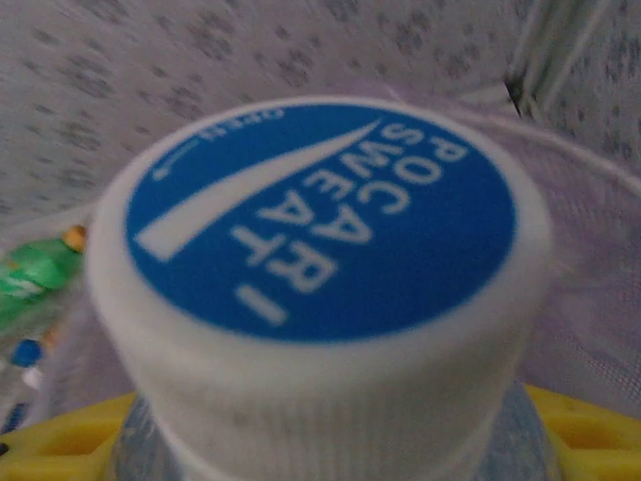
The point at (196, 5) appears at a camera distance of 31.9 centimetres.
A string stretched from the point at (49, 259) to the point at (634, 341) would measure 51.7 centimetres.
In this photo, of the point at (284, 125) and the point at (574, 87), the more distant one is the point at (574, 87).
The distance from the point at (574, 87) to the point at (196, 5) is 37.5 centimetres.
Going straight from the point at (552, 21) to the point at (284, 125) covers 43.9 centimetres.
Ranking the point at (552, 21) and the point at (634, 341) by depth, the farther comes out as the point at (552, 21).
